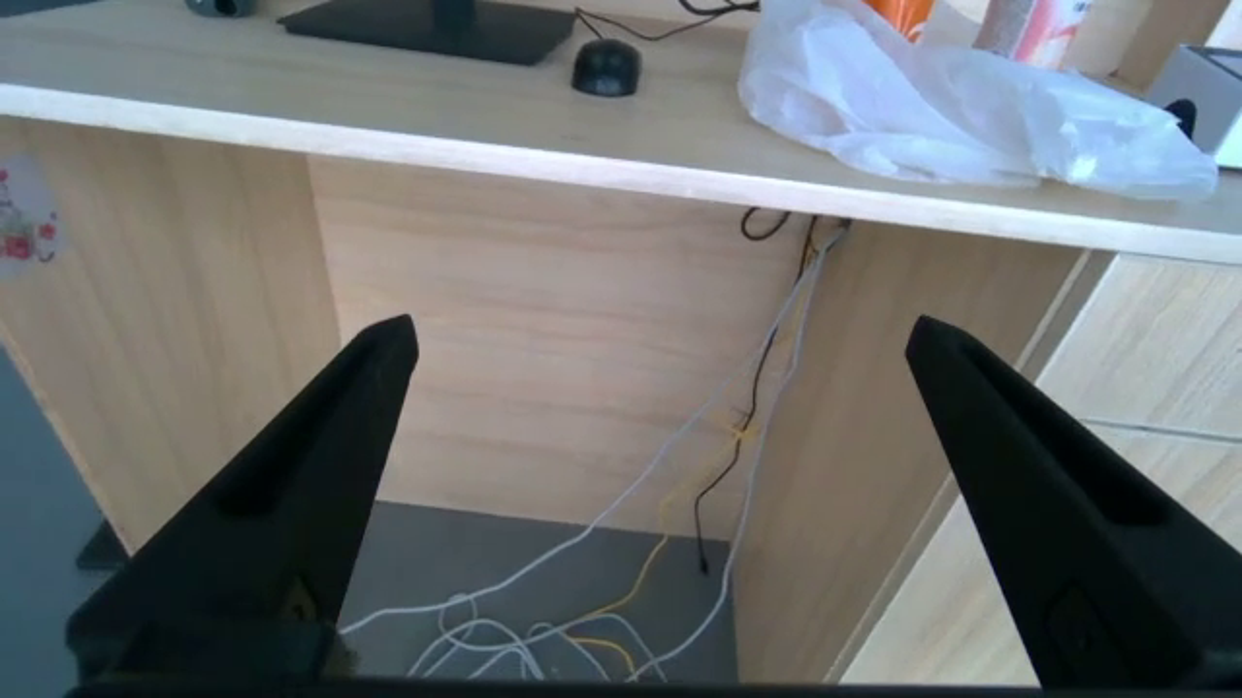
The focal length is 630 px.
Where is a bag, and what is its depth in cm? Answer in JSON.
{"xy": [971, 101], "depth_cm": 33.8}
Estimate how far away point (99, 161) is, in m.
0.516
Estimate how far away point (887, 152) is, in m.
0.364
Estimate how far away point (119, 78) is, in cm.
38.9
